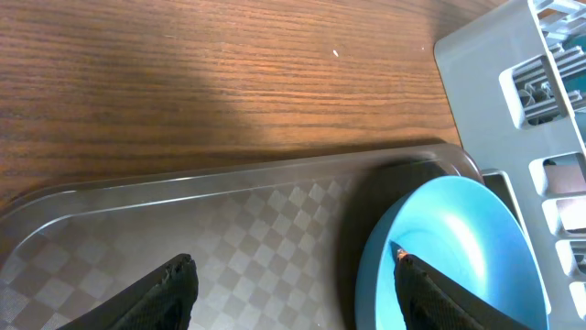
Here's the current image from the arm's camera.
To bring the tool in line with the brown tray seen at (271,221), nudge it left.
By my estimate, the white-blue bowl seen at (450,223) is 285 millimetres from the camera.
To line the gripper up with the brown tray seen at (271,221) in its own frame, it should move 17 millimetres left and 58 millimetres down.
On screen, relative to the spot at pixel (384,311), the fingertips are higher.
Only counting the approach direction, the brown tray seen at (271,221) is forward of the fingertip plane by 104 millimetres.
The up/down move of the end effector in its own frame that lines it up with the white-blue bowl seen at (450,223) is 104 millimetres down.
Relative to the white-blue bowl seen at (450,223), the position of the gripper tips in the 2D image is lower.
